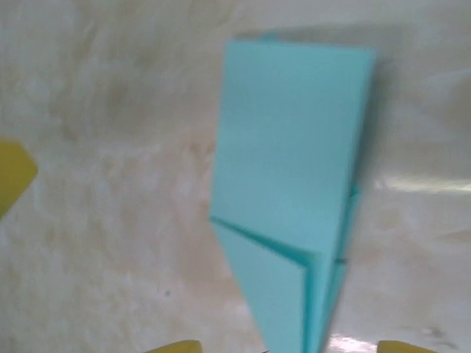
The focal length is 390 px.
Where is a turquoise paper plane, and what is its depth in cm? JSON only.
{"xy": [294, 98], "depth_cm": 18.5}
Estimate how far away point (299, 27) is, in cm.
18.9
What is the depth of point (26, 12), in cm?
32.9
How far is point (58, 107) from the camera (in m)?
0.31
